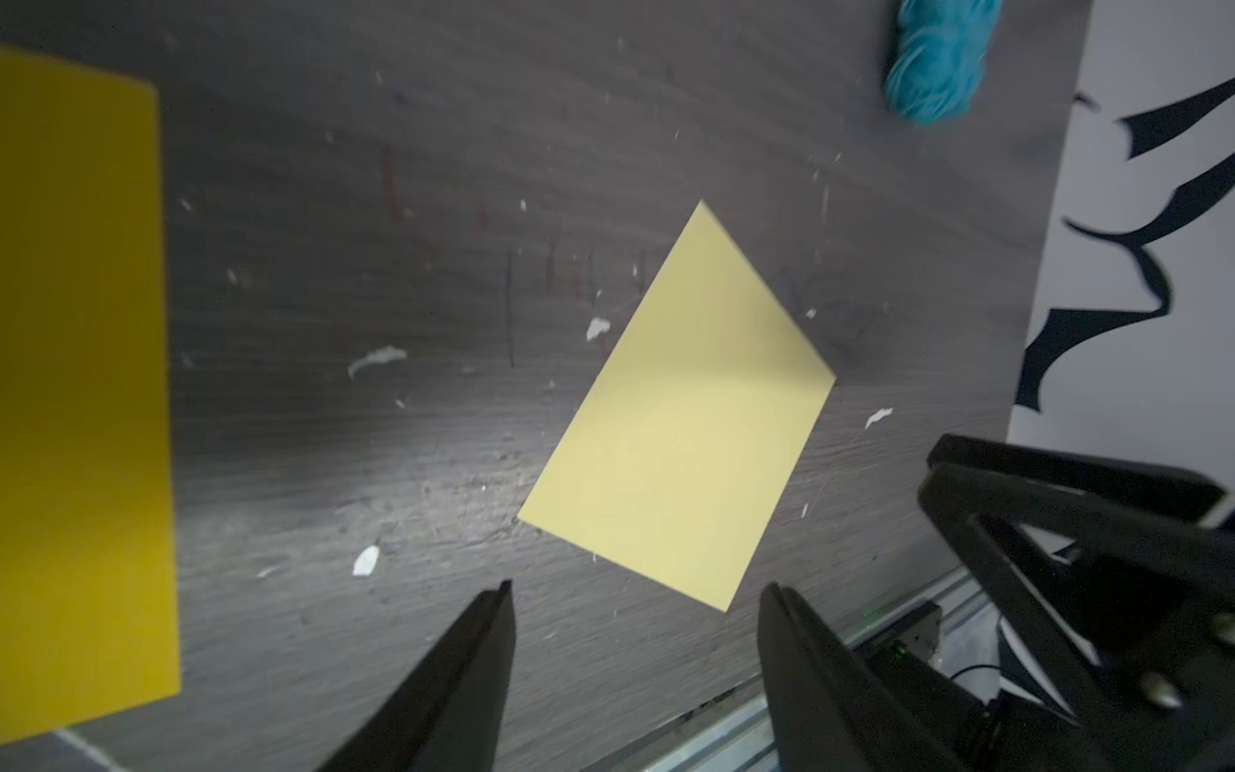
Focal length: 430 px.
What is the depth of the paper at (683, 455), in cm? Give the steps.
Actual size ≈ 14.7 cm
Opposite edges: (621, 564), (774, 298)
Size in pixels = √((774 − 621)² + (564 − 298)²) = 307 px
Distance = focal length × actual size ÷ size in pixels = 430 × 14.7 ÷ 307 = 20.6 cm
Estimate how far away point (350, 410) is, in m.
0.13
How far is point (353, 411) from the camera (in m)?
0.13
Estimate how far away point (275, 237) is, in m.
0.12
